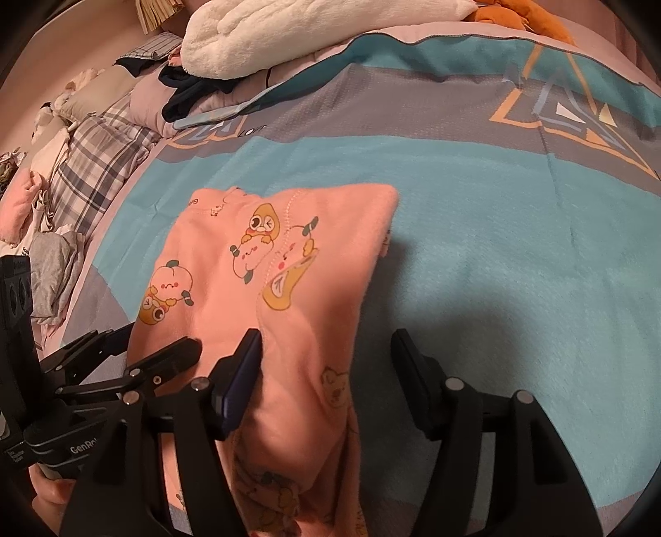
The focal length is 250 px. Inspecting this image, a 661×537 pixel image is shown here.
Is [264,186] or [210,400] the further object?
[264,186]

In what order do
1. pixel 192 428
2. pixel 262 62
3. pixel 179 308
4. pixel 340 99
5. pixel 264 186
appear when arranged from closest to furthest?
pixel 192 428 < pixel 179 308 < pixel 264 186 < pixel 340 99 < pixel 262 62

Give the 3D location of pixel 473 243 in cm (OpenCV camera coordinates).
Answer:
(8.1, -1.5, 12.7)

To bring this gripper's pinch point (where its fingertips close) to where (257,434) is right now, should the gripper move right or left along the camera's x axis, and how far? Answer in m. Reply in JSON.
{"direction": "left", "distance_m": 0.028}

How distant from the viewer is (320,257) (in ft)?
0.324

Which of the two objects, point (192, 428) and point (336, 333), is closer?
point (192, 428)

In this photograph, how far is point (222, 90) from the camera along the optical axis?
0.389 metres

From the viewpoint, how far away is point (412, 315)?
0.395 feet

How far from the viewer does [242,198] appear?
0.173 m

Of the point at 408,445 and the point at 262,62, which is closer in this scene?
the point at 408,445

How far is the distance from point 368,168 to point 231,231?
0.113m

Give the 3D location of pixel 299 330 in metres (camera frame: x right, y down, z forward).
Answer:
(-0.011, 0.021, 0.086)

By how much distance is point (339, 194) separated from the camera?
11.1 centimetres

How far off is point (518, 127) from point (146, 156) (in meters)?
0.871

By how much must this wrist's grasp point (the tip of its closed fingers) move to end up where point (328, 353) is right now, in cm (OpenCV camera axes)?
(-0.2, -0.8, -4.6)

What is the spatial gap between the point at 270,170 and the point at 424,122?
6.15 inches

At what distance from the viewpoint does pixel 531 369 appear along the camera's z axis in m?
0.084

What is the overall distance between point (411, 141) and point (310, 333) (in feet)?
0.601

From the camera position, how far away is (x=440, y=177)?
159 millimetres

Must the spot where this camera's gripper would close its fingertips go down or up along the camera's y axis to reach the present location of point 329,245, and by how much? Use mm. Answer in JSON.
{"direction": "up", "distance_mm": 46}

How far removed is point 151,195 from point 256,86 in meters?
0.276

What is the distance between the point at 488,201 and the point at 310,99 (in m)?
0.238

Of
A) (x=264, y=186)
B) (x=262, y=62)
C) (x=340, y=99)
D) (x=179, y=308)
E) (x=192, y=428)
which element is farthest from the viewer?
(x=262, y=62)

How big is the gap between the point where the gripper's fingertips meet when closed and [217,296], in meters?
0.073

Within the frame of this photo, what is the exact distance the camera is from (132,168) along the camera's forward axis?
0.536m

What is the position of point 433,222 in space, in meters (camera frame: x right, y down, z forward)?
(0.062, -0.029, 0.143)

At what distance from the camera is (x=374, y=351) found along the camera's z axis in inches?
4.65
